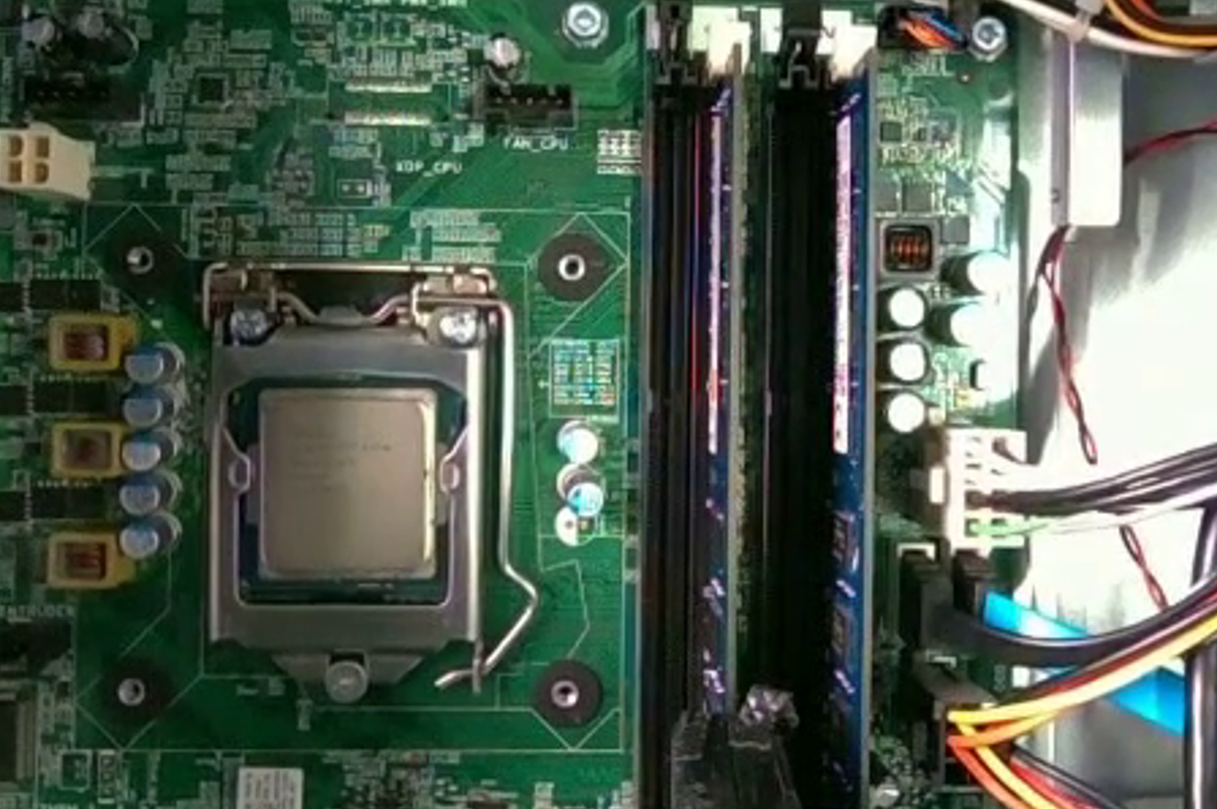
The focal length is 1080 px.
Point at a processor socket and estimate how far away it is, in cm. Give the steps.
Pixel: (349, 484)
Endpoints: (346, 389), (346, 582)
Span in the image = 582 - 389 = 193 px
True span ≈ 3.3 cm
Depth = focal length * true span / span in the image = 1080 * 3.3 / 193 = 18.5 cm
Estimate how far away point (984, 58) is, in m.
0.194
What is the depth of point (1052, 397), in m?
0.204
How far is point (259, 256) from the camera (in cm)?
18.6
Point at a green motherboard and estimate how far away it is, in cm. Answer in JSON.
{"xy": [338, 82], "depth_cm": 18.9}
